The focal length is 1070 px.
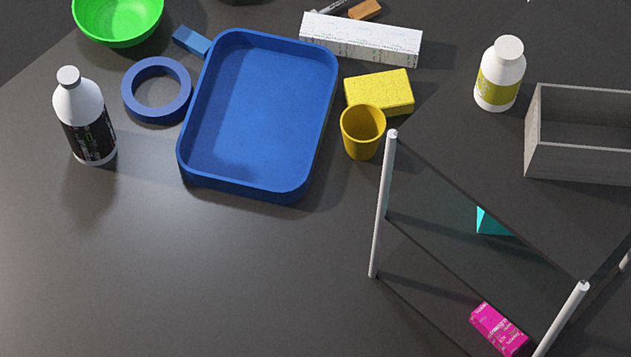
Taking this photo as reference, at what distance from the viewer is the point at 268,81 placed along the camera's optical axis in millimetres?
1663

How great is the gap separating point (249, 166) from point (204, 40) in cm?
22.8

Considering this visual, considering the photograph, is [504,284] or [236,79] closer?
[504,284]

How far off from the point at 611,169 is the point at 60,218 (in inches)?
32.32

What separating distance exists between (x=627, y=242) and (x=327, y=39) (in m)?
0.58

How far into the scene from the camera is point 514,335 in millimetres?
1444

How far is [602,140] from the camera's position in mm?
1146

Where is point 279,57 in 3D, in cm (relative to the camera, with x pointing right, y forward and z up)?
(-5.7, 168.2, 18.9)

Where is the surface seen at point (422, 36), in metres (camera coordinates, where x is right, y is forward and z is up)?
(0.169, 1.704, 0.225)

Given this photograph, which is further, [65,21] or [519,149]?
[65,21]

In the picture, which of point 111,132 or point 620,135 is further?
point 111,132

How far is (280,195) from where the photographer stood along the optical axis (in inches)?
60.90

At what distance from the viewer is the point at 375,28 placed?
1663 millimetres

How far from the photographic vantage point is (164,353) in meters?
1.47

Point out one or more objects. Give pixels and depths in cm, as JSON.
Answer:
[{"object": "sponge", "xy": [382, 92], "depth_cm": 161.4}, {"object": "block", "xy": [192, 41], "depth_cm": 167.9}]

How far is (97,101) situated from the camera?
4.855ft

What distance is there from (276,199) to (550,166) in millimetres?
547

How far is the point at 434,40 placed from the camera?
170.1 centimetres
